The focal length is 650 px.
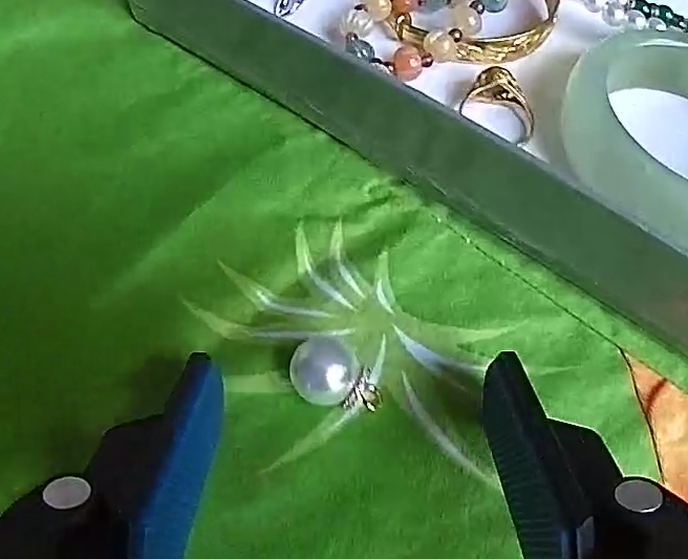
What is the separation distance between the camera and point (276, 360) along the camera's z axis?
0.135 meters

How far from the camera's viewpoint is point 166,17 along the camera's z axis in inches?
7.26

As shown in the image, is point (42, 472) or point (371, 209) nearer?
point (42, 472)

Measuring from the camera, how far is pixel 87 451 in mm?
124

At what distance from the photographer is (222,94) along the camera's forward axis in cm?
18.0

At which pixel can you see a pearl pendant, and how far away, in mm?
(321,370), 130 mm

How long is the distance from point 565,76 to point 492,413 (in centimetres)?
11.9

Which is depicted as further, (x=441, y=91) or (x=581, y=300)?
(x=441, y=91)

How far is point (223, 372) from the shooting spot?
0.134 meters

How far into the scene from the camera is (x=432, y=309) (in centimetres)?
14.2

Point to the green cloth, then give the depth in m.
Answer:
(36,108), 0.179 m

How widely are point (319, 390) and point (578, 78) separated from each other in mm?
107

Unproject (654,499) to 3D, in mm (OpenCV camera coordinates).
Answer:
(40, 30, 74)

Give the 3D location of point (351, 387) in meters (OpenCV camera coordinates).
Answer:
(0.002, 0.022, 0.133)

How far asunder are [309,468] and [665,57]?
15.3cm

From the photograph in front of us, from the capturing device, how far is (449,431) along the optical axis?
0.128 m

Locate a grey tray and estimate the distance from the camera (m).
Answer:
(245,21), 0.157 m

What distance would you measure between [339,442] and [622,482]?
61 millimetres

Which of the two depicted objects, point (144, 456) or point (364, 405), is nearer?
point (144, 456)

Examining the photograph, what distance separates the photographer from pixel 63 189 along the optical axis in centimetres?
16.1
